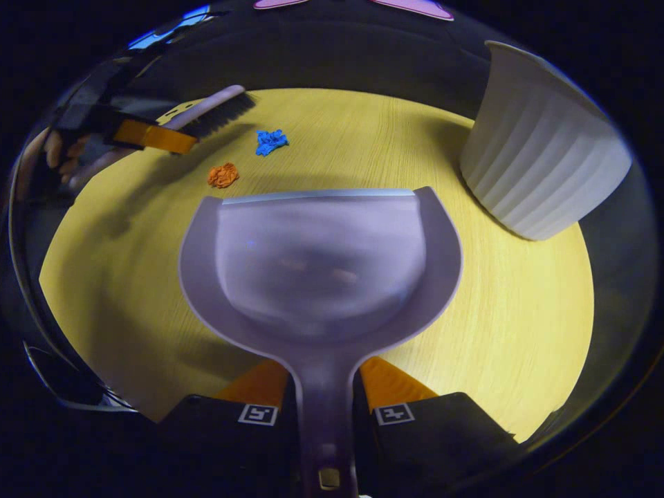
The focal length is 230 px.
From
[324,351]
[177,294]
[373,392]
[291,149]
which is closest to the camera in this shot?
[373,392]

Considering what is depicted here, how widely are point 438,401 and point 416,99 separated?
22.62 inches

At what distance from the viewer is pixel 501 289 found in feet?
0.551

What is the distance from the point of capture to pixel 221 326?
11.1 cm

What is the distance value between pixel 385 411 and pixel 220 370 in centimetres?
14.1

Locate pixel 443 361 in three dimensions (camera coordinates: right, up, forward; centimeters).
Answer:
(9.1, -10.2, 14.1)

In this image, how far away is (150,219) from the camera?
0.207m

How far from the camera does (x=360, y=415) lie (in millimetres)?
63

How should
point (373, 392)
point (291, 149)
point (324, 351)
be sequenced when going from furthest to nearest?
point (291, 149) → point (324, 351) → point (373, 392)

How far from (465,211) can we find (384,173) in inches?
4.07

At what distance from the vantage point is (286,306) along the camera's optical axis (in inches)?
5.78

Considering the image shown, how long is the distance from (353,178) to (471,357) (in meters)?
0.231

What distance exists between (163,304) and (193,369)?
2.99 inches

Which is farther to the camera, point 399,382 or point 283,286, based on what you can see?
point 283,286

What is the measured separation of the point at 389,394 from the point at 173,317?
0.619 feet

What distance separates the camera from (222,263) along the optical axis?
15.8 centimetres

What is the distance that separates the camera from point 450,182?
0.233 metres

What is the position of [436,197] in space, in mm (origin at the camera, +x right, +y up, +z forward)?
(81, 45, 154)

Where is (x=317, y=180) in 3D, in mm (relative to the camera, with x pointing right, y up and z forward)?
(-16, 85, 229)

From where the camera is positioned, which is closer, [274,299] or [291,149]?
[274,299]

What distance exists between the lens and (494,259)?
0.184m

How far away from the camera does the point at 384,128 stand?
289mm

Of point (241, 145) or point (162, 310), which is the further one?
point (241, 145)
